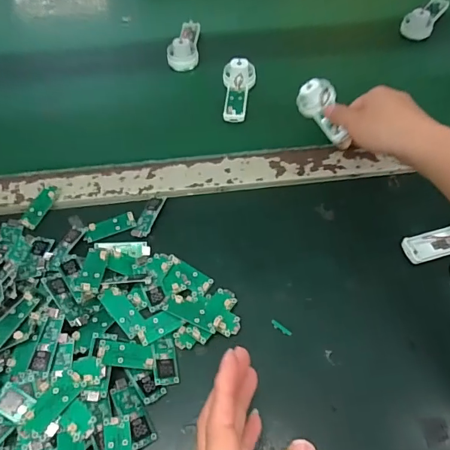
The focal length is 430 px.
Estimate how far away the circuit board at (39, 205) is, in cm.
42.7
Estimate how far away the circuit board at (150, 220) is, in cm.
41.5
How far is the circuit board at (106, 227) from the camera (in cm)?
41.3
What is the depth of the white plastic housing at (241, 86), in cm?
50.0
